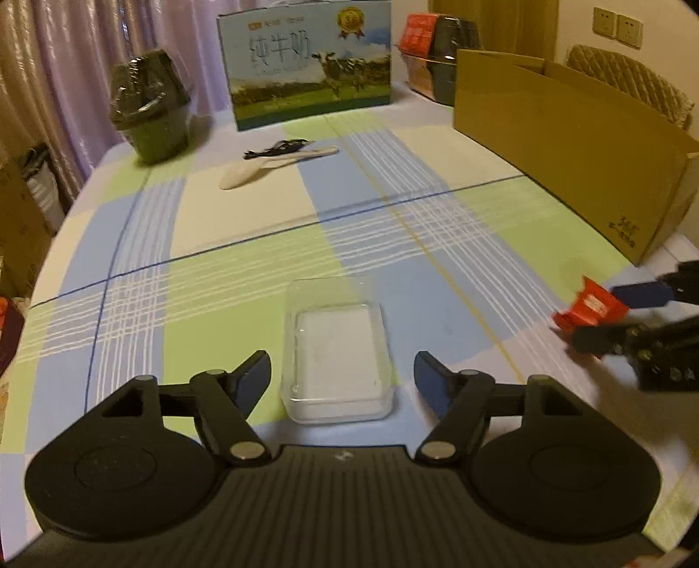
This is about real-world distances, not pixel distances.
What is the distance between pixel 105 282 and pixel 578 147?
49.5 centimetres

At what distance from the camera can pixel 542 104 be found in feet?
0.892

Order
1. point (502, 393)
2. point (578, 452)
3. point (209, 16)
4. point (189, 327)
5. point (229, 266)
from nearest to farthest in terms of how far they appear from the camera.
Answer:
1. point (578, 452)
2. point (502, 393)
3. point (189, 327)
4. point (229, 266)
5. point (209, 16)

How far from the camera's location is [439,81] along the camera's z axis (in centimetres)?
48.9

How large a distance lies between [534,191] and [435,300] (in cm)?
21.8

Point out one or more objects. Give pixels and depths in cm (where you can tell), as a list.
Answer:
- clear plastic box (337, 352)
- checked tablecloth (245, 227): 29.6 cm

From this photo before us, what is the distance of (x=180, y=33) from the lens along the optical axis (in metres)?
0.922

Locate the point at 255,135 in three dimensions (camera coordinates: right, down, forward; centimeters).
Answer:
(-13.6, -22.0, 45.6)

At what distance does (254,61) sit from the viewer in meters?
0.398

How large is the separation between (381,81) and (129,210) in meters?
0.444

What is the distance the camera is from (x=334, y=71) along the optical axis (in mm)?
450

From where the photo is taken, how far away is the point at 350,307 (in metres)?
0.227

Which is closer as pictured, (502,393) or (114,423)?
(114,423)

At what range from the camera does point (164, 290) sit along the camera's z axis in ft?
0.811

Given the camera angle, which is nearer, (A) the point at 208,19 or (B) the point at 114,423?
(B) the point at 114,423

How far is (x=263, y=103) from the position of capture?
1.488ft

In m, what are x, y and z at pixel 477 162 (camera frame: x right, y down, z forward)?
(0.169, -0.146, 0.370)

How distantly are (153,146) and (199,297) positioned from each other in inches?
12.42
